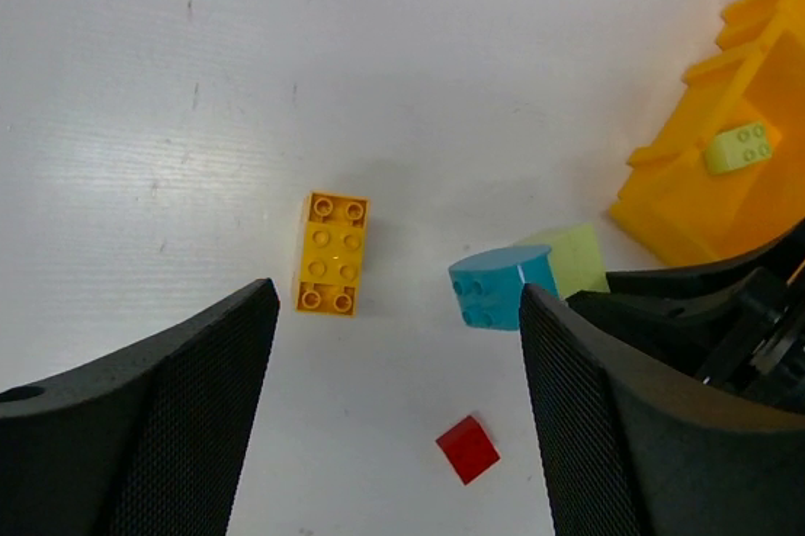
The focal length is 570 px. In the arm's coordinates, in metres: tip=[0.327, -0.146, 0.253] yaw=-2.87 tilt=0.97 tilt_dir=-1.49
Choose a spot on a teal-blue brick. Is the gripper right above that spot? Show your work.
Teal-blue brick: pixel (488, 278)
Going straight down, the gripper lands at: (331, 273)
Offset right in the image: about 0.072 m
Offset up in the image: about -0.001 m
Image right, in the arm's axes = (cos(yaw), sin(yaw)) = (cos(-2.87), sin(-2.87)) = (-0.963, -0.268)
Image up, in the arm's axes = (-sin(yaw), cos(yaw)) = (0.268, -0.963)
Move = offset right * image right + offset up * image up = 0.072 * (-0.963, -0.268) + (-0.001) * (0.268, -0.963) = (-0.070, -0.018) m
Target = tip + move = (0.327, -0.146) + (-0.070, -0.018) = (0.257, -0.164) m
Distance to move = sqrt((-0.070)^2 + (-0.018)^2) = 0.072 m
Lined up (within 0.02 m)? 0.072 >= 0.02, so no
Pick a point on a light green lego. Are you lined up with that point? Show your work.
Light green lego: pixel (737, 147)
Going straight down, the gripper lands at: (331, 273)
Offset right in the image: about 0.330 m
Offset up in the image: about 0.099 m
Image right, in the arm's axes = (cos(yaw), sin(yaw)) = (cos(-2.87), sin(-2.87)) = (-0.963, -0.268)
Image up, in the arm's axes = (-sin(yaw), cos(yaw)) = (0.268, -0.963)
Move = offset right * image right + offset up * image up = 0.330 * (-0.963, -0.268) + 0.099 * (0.268, -0.963) = (-0.291, -0.184) m
Target = tip + move = (0.327, -0.146) + (-0.291, -0.184) = (0.036, -0.330) m
Distance to move = sqrt((-0.291)^2 + (-0.184)^2) = 0.344 m
Lined up (within 0.02 m)? 0.344 >= 0.02, so no
